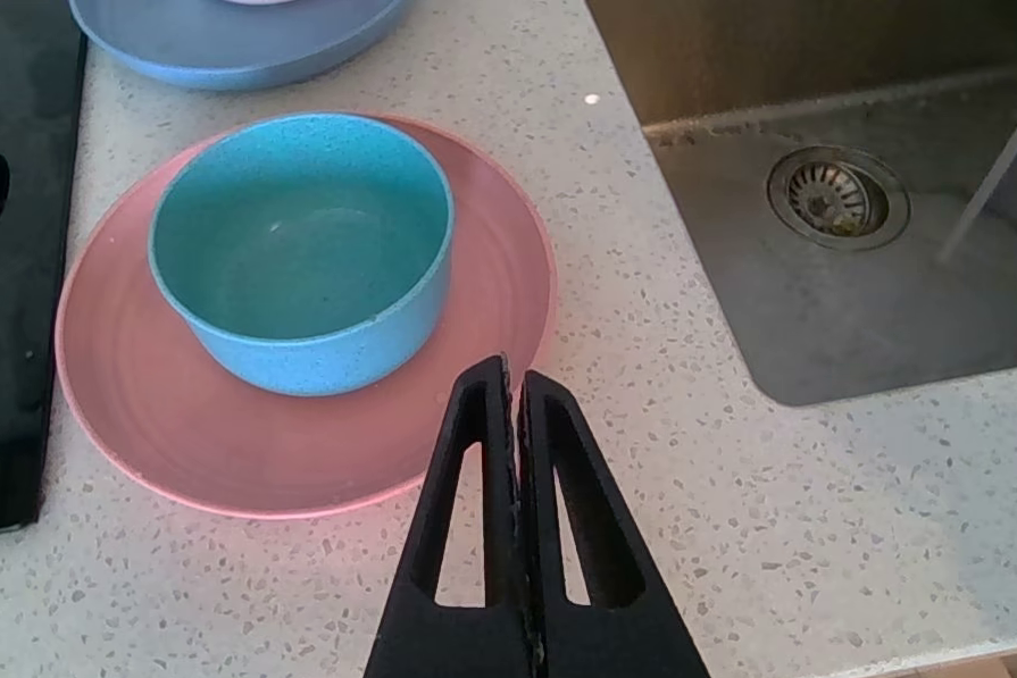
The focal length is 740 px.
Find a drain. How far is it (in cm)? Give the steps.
Pixel: (838, 194)
Edges: (769, 198), (906, 198)
Span in pixels = 906 - 769 = 137 px
Real span ≈ 10.4 cm
Depth = focal length · real span / span in pixels = 740 · 10.4 / 137 = 56.2 cm
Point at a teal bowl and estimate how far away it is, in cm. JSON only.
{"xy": [302, 217], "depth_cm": 27.4}
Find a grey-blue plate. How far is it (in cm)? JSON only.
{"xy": [201, 43], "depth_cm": 34.6}
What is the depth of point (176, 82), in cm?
31.5
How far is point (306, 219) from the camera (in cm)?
27.4
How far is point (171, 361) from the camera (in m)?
0.255
